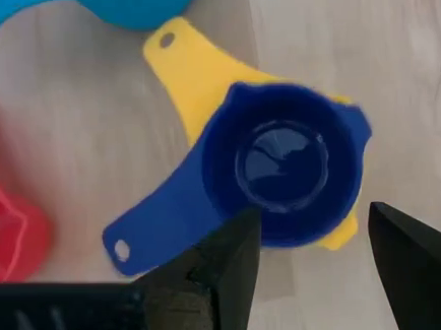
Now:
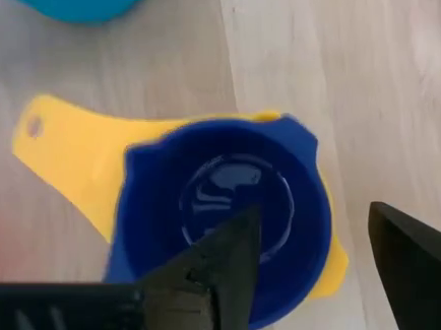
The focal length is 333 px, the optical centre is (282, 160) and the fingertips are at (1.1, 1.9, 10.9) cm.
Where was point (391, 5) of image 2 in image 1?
[391, 7]
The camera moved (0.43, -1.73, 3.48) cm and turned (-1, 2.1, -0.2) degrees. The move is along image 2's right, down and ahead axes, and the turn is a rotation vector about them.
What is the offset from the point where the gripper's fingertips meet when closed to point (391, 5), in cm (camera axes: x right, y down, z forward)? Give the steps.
Same point in image 1: (391, 7)
Lens distortion: small
Without the rotation = (391, 7) rotated by (1, -2.1, 0.2) degrees = (379, 2)
Parallax in x = 379 - 391 = -12 px
Pixels from centre = 379 - 282 = 97 px
Depth = (focal length · move right - pixels from centre · move ahead) / parallax = (333 · 0.43 - 97 · 3.48) / (-12) = (143.19 - 337.56) / (-12) = -194.37 / (-12) = 16.2 cm
Right of the camera = (x - centre x) · depth / focal length = (391 - 282) · 16.2 / 333 = 5.3 cm
Down from the camera = (y - centre y) · depth / focal length = (5 - 160) · 16.2 / 333 = -7.5 cm
From the fingertips = (right, down, depth) - fingertips = (5.3, -7.5, 16.2) - (1.1, 1.9, 10.9) = (4.2, -9.4, 5.3) cm
Between the fingers? no
